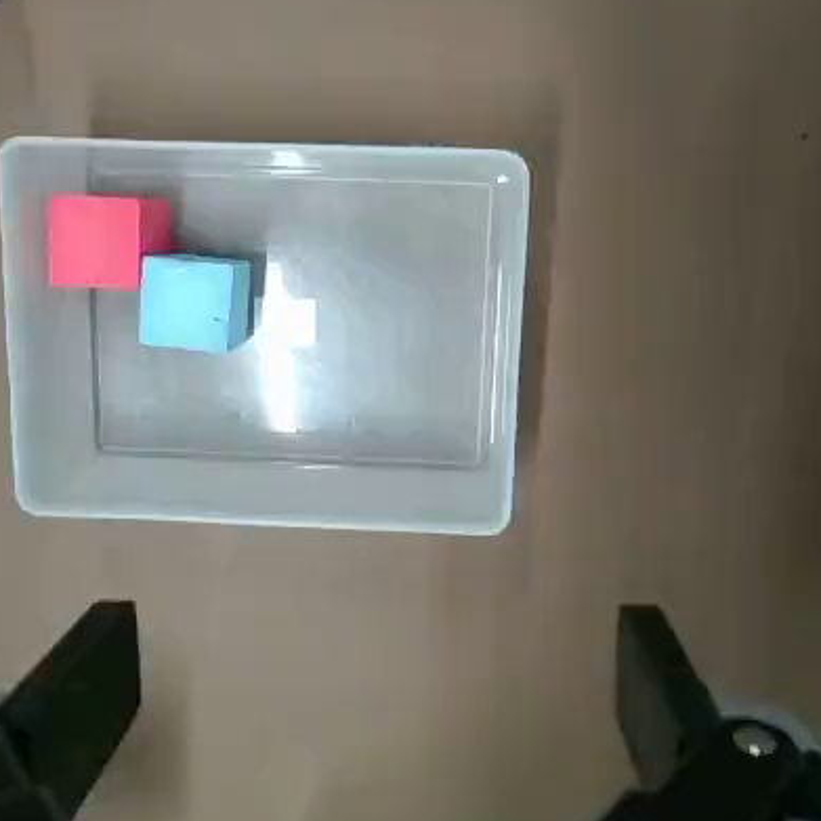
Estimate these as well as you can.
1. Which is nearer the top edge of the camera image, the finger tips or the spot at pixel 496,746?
the finger tips
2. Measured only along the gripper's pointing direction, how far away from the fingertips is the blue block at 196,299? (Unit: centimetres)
39.3 cm
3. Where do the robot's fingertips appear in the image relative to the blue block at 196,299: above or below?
below
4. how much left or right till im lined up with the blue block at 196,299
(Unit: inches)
6.0 in to the left
